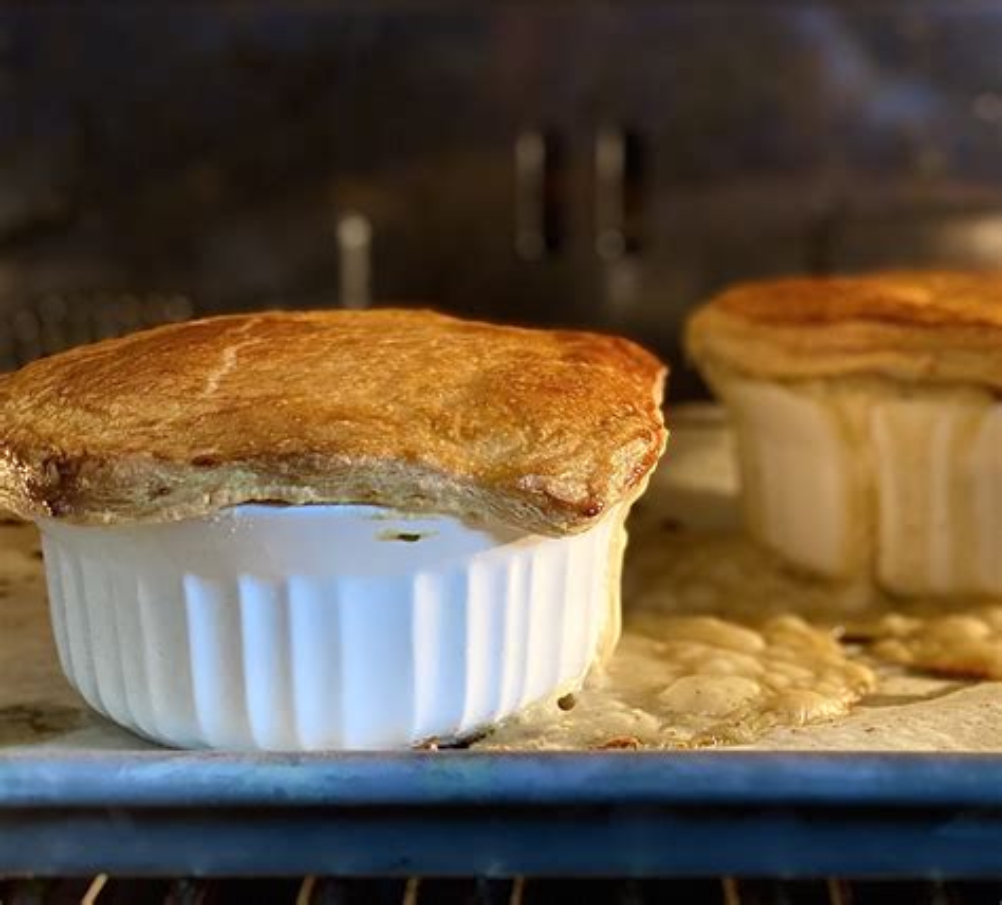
**Question:** The white ceramic ramekin at x=324, y=624 is it farther from camera than the surface at x=848, y=527?
**Answer:** no

**Question:** How far is the surface at x=804, y=766 from where the picture was taken? Reply in plain English.
**Answer:** About 47.4 cm from the camera.

**Question:** I'm wondering how far the white ceramic ramekin at x=324, y=624 is from the surface at x=848, y=527. Reply in plain English.
**Answer:** Around 16.2 cm.

**Question:** Can you tell how far the surface at x=415, y=616 is from the camera? Reply in plain English.
**Answer:** Depth: 50.0 cm.

**Question:** What's the z-distance of the surface at x=979, y=582 from the camera? Reply in plain English.
**Answer:** The surface at x=979, y=582 sits about 58.6 cm away.

**Question:** Distance between the surface at x=979, y=582 and the surface at x=415, y=616 please
Reply in plain English.
**Answer:** My estimate is 16.3 cm.

